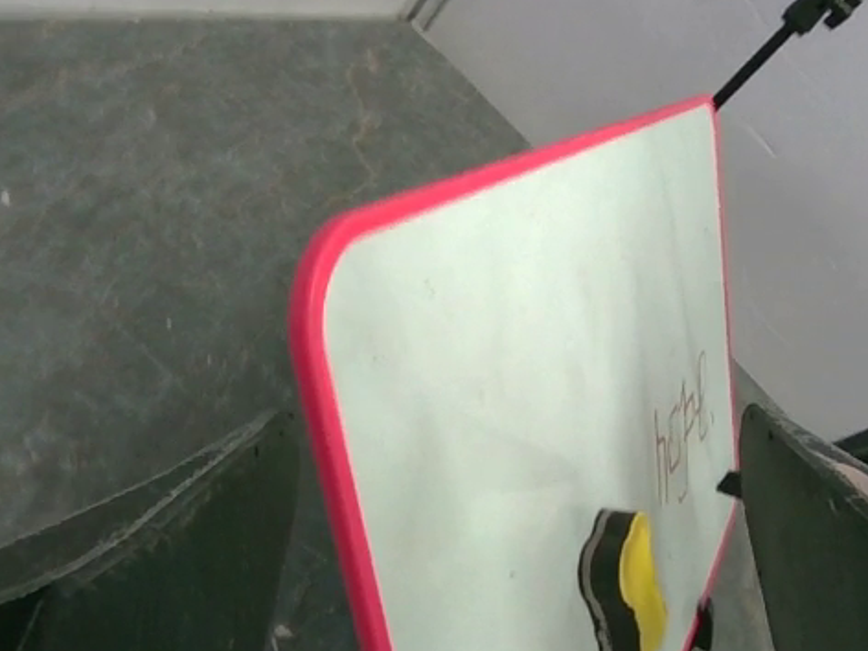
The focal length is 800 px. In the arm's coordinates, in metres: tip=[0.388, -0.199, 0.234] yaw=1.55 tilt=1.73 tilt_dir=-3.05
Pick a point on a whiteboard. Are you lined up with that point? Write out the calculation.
Whiteboard: at (512, 342)
Going straight down, the gripper lands at: (368, 576)
Offset right in the picture ≈ 0.027 m
Offset up in the picture ≈ 0.084 m
Picture right, in the arm's axes = (cos(yaw), sin(yaw)) = (cos(1.55), sin(1.55)) = (0.021, 1.000)
Picture up, in the arm's axes = (-sin(yaw), cos(yaw)) = (-1.000, 0.021)
Move = offset right × picture right + offset up × picture up = 0.027 × (0.021, 1.000) + 0.084 × (-1.000, 0.021) = (-0.083, 0.029) m
Target = tip + move = (0.388, -0.199) + (-0.083, 0.029) = (0.305, -0.170) m
Distance to move = √((-0.083)² + 0.029²) = 0.088 m
Lined up (within 0.02 m)? 0.088 ≥ 0.02, so no
